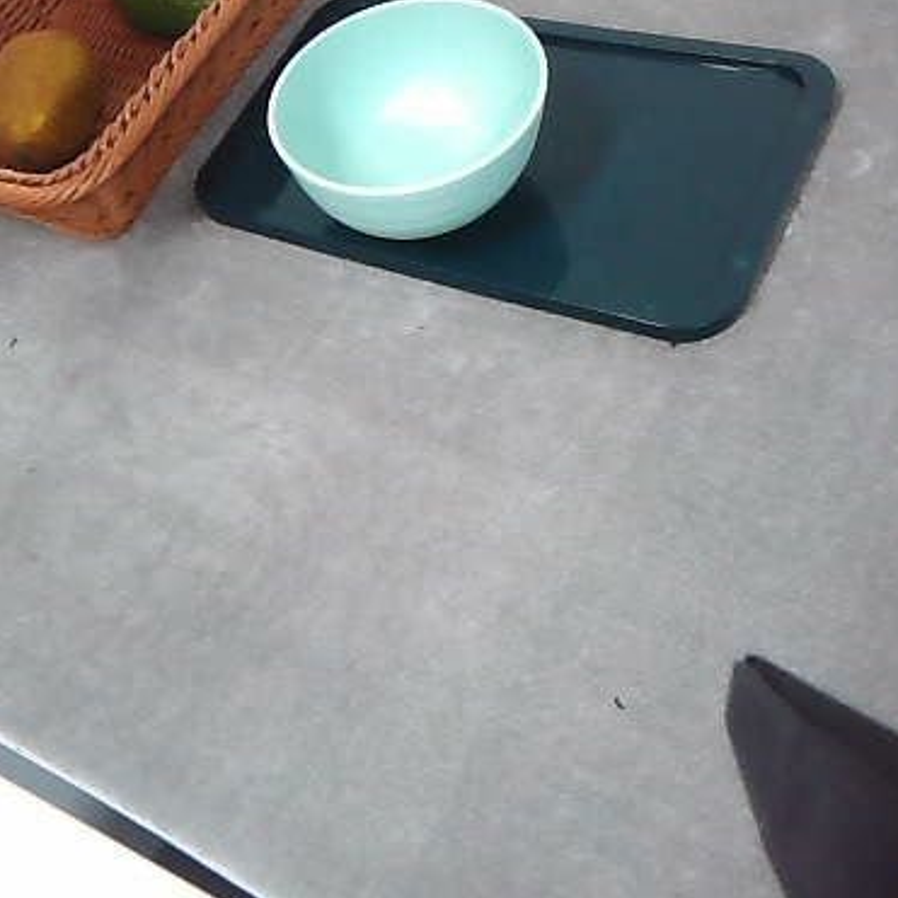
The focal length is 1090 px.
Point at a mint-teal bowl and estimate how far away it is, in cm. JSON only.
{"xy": [405, 112], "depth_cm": 51.5}
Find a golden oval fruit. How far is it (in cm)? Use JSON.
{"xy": [37, 93], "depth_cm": 53.9}
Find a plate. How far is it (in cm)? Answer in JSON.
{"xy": [671, 173], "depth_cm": 47.7}
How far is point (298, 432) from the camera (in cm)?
45.6
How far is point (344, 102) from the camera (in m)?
0.51
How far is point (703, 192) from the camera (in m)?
0.47
